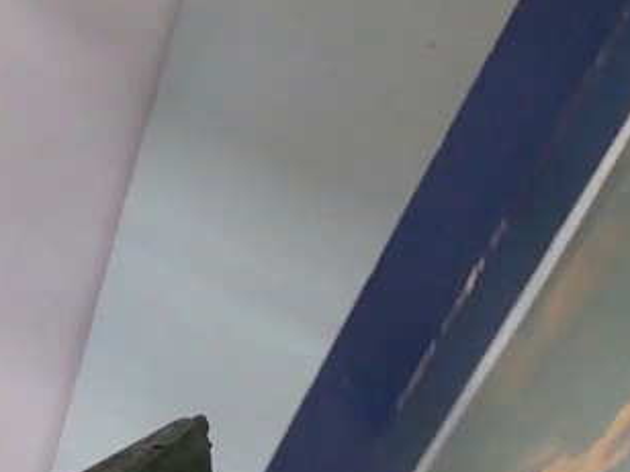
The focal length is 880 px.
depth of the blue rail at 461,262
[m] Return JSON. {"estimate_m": 0.150}
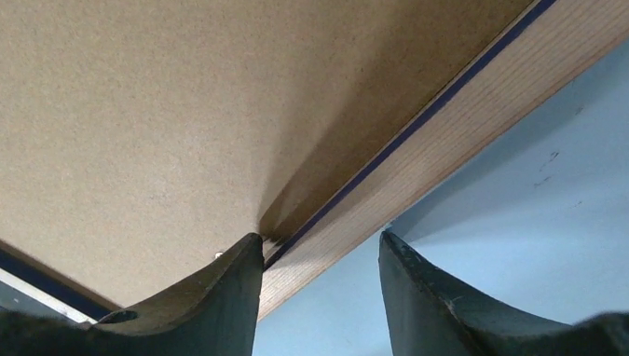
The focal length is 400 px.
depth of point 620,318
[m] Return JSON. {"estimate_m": 0.033}
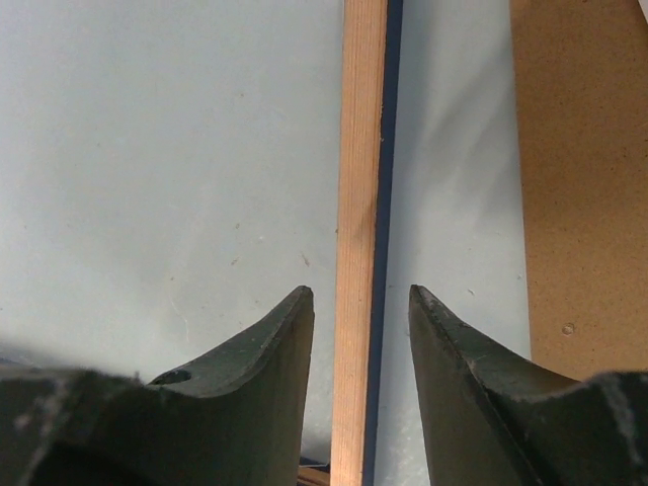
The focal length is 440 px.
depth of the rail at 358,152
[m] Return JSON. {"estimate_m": 0.159}
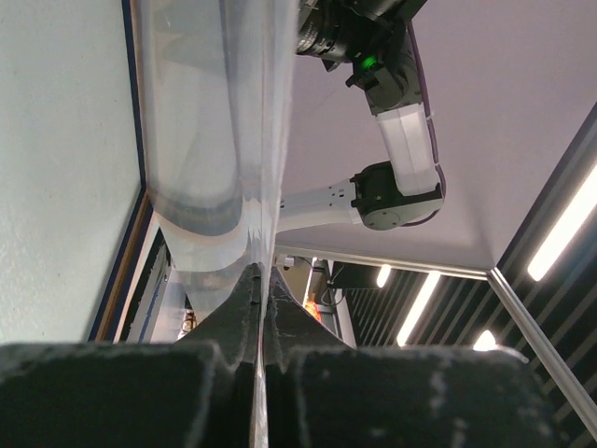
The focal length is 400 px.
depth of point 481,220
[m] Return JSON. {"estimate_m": 1.135}
